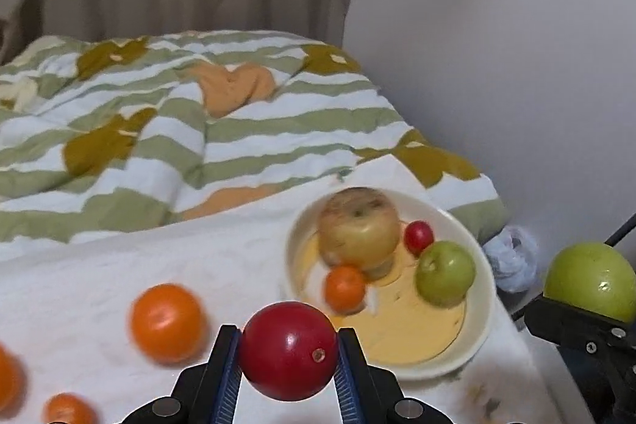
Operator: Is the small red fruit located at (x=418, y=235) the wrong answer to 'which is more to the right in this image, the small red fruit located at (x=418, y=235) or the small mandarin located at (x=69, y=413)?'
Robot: no
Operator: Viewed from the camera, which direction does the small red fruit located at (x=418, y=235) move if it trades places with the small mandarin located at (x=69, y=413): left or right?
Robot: left
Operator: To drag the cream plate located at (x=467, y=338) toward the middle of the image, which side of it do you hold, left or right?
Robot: left
